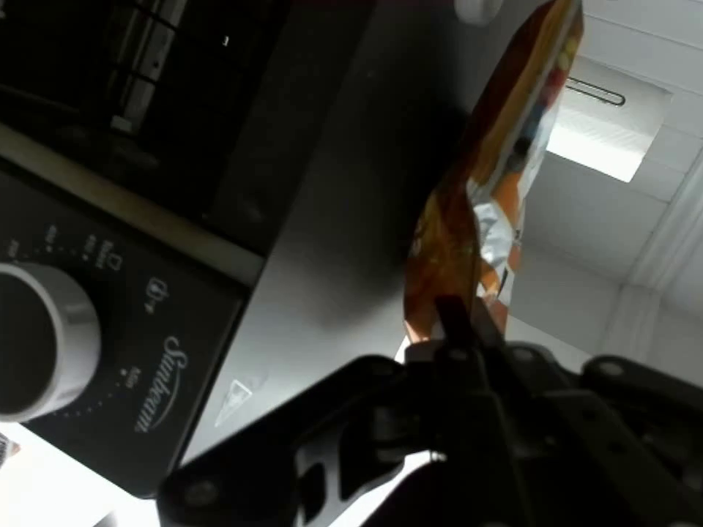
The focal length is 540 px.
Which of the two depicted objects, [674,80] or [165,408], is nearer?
[165,408]

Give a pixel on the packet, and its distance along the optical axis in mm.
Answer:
[452, 241], 165 mm

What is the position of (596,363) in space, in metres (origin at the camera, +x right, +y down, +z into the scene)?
(0.056, 0.023, 0.121)

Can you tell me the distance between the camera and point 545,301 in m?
1.25

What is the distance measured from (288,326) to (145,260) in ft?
0.16

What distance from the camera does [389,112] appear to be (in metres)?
0.17

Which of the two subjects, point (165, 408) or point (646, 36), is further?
point (646, 36)

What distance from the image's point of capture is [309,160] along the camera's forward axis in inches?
5.60

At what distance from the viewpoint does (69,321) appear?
0.479ft

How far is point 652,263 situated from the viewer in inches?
50.79

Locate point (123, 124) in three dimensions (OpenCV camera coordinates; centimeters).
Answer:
(-11.4, -6.9, 27.1)

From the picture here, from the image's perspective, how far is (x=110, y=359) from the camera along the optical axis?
0.514 feet

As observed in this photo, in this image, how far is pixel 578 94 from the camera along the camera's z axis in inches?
25.16

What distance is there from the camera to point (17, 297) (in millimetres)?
148

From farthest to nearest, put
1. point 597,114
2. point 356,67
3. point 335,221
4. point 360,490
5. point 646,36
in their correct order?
point 646,36, point 597,114, point 335,221, point 356,67, point 360,490

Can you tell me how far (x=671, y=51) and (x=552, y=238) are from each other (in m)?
0.50
